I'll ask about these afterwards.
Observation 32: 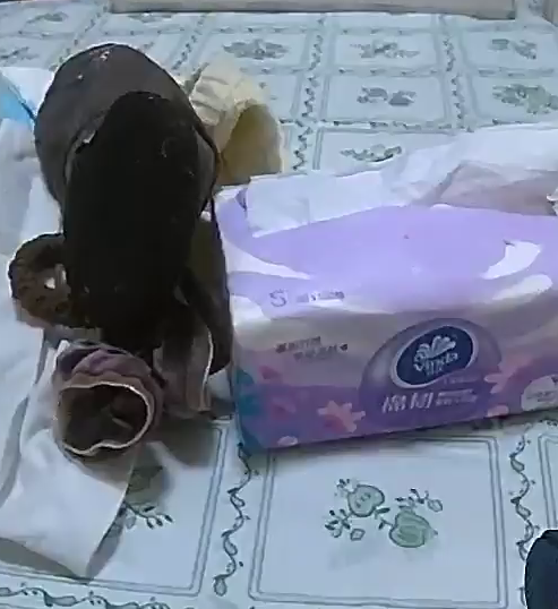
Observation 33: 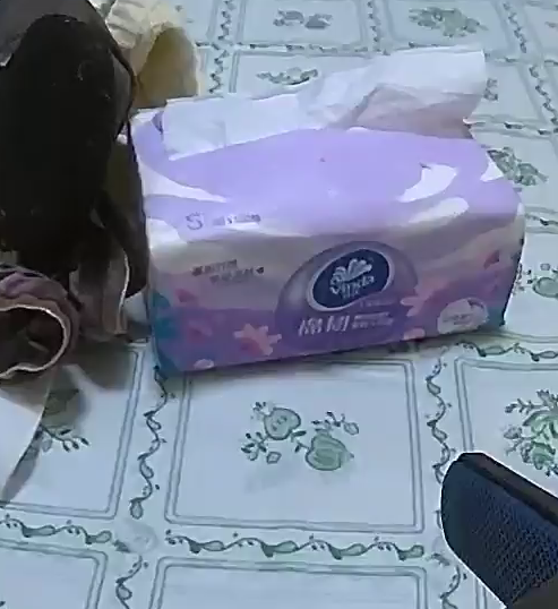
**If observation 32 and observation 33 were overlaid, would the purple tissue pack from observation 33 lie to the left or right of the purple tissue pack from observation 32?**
Left.

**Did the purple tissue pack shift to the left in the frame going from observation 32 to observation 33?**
Yes.

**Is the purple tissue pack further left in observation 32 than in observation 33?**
No.

